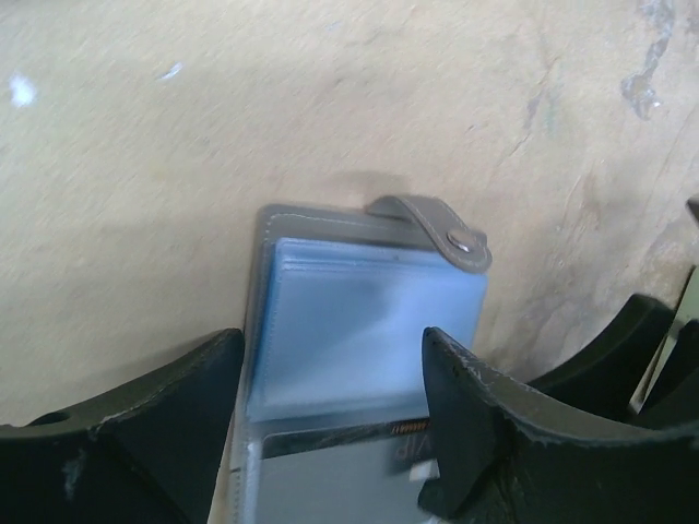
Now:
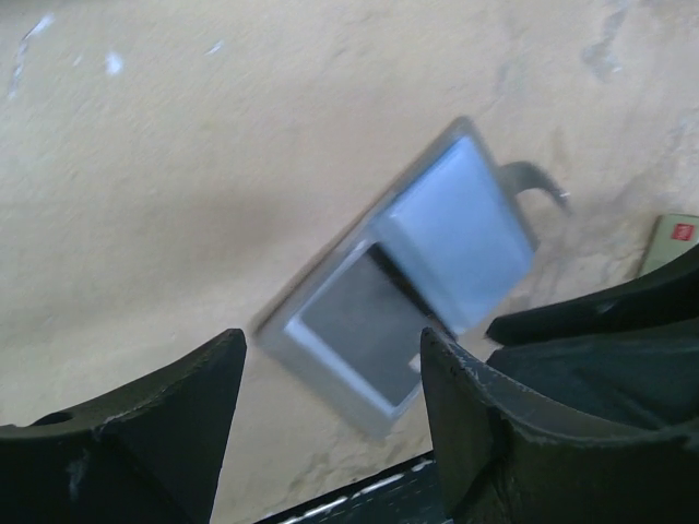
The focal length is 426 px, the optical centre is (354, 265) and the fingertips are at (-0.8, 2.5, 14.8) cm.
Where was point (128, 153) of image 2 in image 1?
[45, 212]
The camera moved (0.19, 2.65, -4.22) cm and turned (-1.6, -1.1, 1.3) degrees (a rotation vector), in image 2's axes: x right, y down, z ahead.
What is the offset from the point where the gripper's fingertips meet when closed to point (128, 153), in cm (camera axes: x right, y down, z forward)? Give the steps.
In image 1: (45, 212)
Lens distortion: small
Without the rotation = (45, 212) rotated by (1.6, 1.1, -1.3) degrees = (55, 208)
Disparity in x = 55 − 128 = -73 px
Pixels from centre = 55 − 354 = -299 px
Depth = (focal length × move right − pixels from centre × move ahead) / disparity = (426 × 0.19 − (-299) × (-4.22)) / (-73) = (80.94 − 1261.78) / (-73) = -1180.84 / (-73) = 16.2 cm
Right of the camera = (x − centre x) × depth / focal length = (128 − 354) × 16.2 / 426 = -8.6 cm
Down from the camera = (y − centre y) × depth / focal length = (153 − 265) × 16.2 / 426 = -4.3 cm
From the fingertips = (right, down, depth) − fingertips = (-8.6, -4.3, 16.2) − (-0.8, 2.5, 14.8) = (-7.8, -6.8, 1.4) cm
Is that point where the fingertips would close? no
